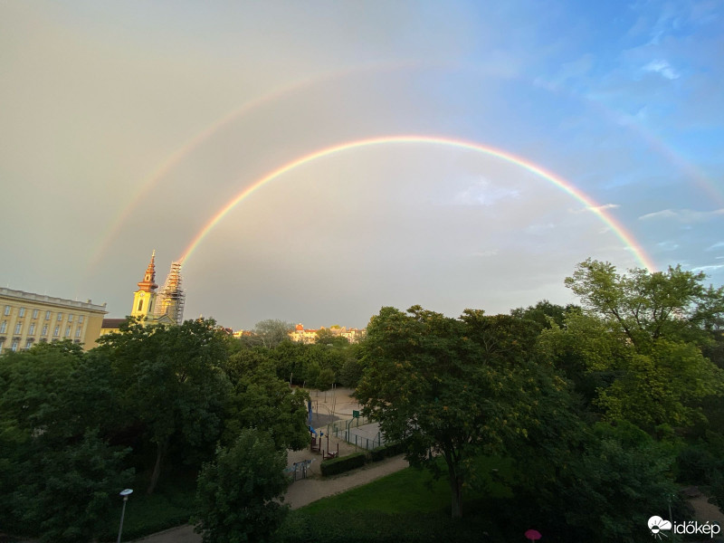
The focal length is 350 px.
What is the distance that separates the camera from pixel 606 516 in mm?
9938

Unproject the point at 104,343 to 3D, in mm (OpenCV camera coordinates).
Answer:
(-13714, 3832, 18562)

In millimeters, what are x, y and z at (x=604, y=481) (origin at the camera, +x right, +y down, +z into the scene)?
(7289, 6284, 10453)

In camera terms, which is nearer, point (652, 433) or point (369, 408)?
point (369, 408)

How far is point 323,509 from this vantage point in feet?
50.2

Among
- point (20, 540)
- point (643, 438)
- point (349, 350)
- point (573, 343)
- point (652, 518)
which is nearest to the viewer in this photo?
point (652, 518)

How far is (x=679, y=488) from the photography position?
10.2 m

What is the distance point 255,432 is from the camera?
11969 mm

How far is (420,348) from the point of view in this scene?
1448 centimetres

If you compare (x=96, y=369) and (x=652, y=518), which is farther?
(x=96, y=369)

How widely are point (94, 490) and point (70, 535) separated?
1151mm

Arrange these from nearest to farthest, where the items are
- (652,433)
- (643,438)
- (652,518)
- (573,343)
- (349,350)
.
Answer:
1. (652,518)
2. (643,438)
3. (652,433)
4. (573,343)
5. (349,350)

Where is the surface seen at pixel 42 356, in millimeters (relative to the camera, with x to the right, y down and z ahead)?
(-15563, 4116, 16953)

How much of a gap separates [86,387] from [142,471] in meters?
8.06

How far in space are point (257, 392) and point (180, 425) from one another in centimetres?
393

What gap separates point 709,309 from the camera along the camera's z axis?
67.2ft

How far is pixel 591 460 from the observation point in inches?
444

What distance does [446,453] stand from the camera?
46.0 ft

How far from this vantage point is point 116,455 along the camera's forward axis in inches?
482

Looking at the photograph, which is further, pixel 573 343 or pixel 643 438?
pixel 573 343

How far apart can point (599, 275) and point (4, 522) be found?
3097 cm

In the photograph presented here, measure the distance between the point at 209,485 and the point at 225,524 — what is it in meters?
1.12

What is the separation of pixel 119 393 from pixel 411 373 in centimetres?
1375
